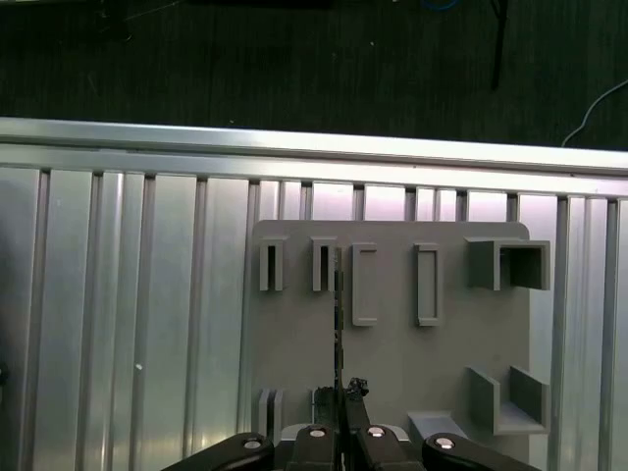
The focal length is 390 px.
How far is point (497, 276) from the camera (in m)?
0.254
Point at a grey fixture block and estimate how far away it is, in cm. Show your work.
Location: (524, 414)
Opposite edges: (469, 401), (548, 399)
Span in pixels = sqrt((548 - 469)^2 + (401 - 399)^2) = 79 px
Physical span: about 5.1 cm
Depth = focal length * physical span / span in pixels = 390 * 5.1 / 79 = 25.2 cm
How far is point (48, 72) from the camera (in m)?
1.125
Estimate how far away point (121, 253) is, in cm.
29.1
